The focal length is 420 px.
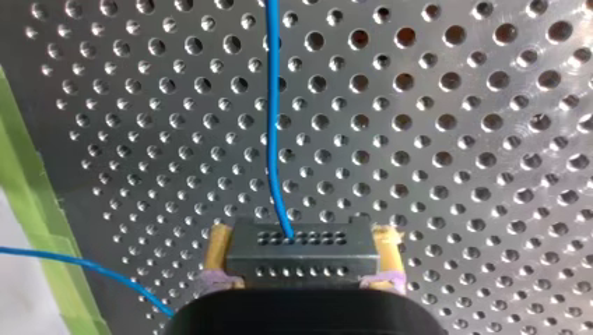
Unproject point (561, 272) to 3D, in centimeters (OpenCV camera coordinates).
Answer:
(14.5, 5.2, 23.3)

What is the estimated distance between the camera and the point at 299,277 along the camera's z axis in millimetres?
115

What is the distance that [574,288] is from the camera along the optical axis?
236 millimetres

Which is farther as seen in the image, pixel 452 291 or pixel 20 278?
pixel 20 278

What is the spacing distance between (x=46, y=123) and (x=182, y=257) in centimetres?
11.8

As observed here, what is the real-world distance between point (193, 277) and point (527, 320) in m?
0.219

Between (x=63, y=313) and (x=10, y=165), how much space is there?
5.94 inches

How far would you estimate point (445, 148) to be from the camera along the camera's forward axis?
206mm

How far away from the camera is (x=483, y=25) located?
0.174 metres

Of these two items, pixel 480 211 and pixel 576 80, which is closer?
pixel 576 80

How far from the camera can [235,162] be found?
9.38 inches

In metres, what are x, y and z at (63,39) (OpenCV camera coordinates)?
(-0.122, -0.072, 0.219)

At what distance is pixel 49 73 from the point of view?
0.234m

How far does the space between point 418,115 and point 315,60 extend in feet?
0.182

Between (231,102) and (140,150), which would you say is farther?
(140,150)

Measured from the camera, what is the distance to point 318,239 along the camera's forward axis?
0.386 feet

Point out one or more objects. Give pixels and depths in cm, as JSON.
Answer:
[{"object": "connector", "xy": [301, 258], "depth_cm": 11.2}]

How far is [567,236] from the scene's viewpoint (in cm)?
21.8
